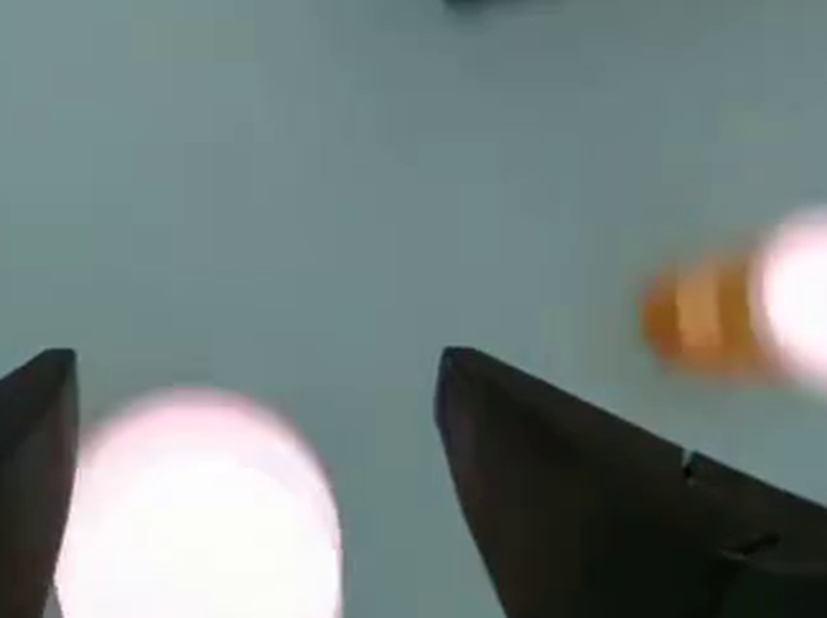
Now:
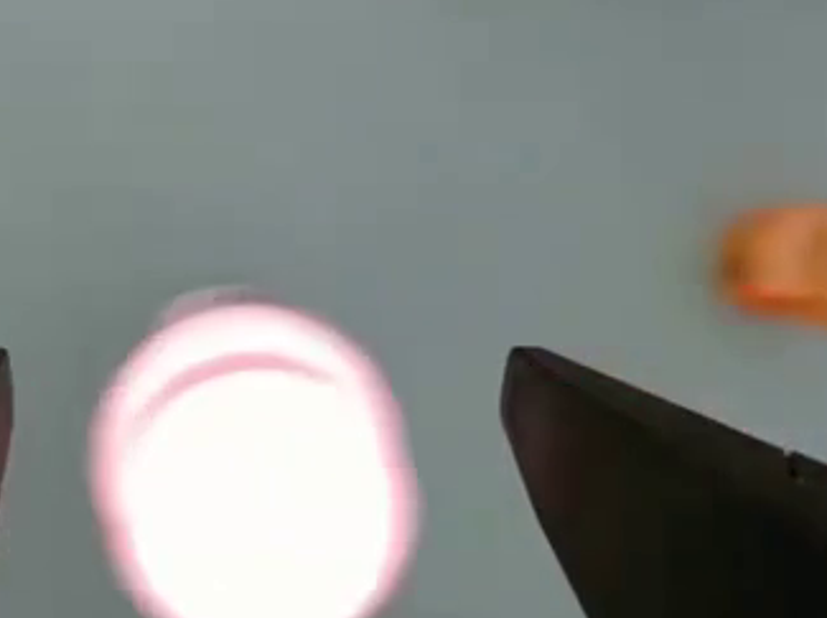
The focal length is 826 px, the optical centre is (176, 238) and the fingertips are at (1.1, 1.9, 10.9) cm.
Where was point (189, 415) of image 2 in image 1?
[138, 500]
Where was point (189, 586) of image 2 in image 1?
out of view
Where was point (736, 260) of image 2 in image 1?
[661, 315]
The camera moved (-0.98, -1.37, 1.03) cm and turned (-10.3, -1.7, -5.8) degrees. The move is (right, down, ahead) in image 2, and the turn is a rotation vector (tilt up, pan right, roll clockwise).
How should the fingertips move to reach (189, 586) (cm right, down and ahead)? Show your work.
In image 1: out of view, so can't triangulate
Depth ≈ 12.7 cm
Right of the camera = (x - centre x) · depth / focal length = (189 - 176) · 12.7 / 826 = 0.2 cm
Down from the camera = (y - centre y) · depth / focal length = (586 - 238) · 12.7 / 826 = 5.4 cm
From the fingertips = (right, down, depth) - fingertips = (0.2, 5.4, 12.7) - (1.1, 1.9, 10.9) = (-0.9, 3.5, 1.8) cm
Would closing now pinch that exact spot? no
